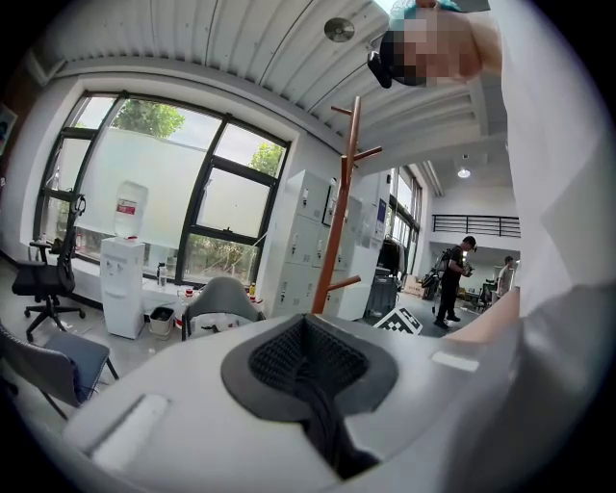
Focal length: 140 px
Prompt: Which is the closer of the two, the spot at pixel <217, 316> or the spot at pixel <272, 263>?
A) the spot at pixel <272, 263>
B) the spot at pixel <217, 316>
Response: B) the spot at pixel <217, 316>

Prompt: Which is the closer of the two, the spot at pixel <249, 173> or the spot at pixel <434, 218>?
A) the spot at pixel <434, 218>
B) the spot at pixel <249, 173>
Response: B) the spot at pixel <249, 173>

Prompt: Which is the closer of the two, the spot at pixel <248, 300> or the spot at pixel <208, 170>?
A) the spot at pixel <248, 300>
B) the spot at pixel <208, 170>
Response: A) the spot at pixel <248, 300>

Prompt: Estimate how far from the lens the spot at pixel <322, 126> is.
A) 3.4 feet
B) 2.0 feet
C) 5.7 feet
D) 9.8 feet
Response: C) 5.7 feet

